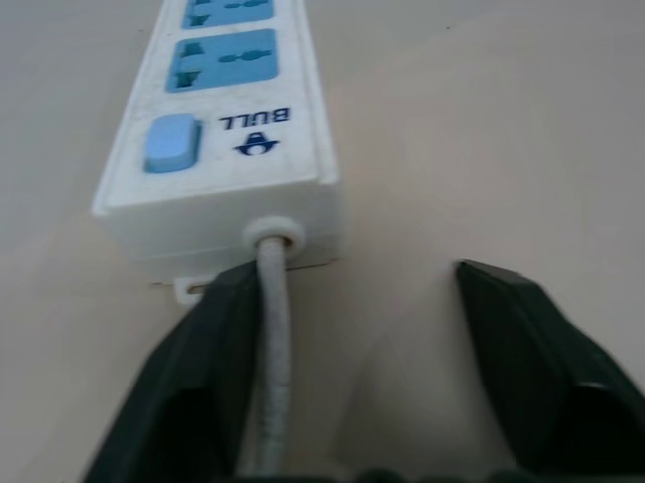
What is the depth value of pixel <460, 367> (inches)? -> 3.8 inches
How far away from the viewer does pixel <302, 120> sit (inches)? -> 4.0 inches
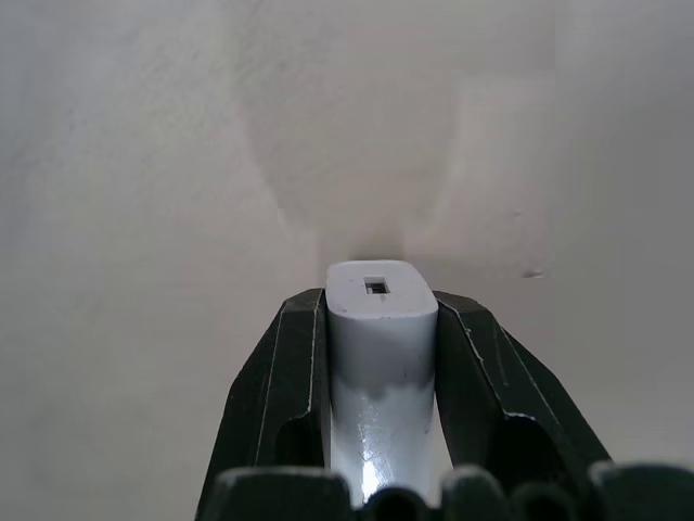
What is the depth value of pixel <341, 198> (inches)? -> 4.4 inches
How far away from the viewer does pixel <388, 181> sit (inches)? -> 4.3 inches
